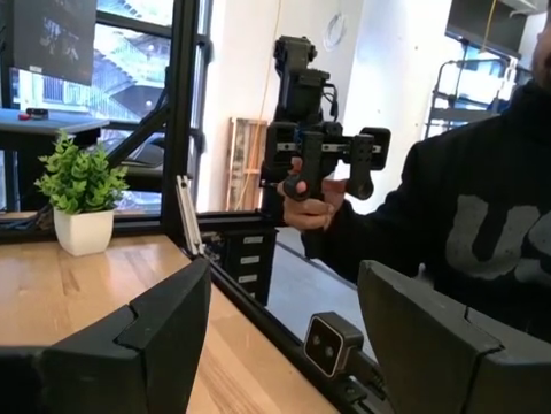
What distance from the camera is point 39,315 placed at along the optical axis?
378mm

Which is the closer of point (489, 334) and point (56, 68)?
point (489, 334)

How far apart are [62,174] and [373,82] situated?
10.328 ft

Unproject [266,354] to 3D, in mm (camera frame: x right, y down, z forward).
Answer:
(-9, 152, 382)

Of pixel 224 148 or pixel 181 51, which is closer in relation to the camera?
pixel 181 51

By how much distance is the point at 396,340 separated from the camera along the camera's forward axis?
0.279 feet

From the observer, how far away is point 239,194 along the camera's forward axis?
11.850 feet

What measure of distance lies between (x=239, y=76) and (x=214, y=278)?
2980 millimetres

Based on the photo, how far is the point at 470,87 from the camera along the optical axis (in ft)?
12.282

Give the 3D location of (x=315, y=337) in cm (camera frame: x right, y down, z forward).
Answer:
(3.7, 12.4, 35.5)

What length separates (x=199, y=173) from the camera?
352.9 centimetres

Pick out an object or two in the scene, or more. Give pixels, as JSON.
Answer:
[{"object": "dark hoodie", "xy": [499, 230]}]

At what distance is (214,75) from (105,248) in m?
2.940

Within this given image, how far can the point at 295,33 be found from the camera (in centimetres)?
322.6

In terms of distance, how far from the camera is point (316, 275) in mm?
2778

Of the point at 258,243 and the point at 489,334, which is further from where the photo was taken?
the point at 258,243

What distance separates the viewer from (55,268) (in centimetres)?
48.7

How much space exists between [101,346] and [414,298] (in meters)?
0.062
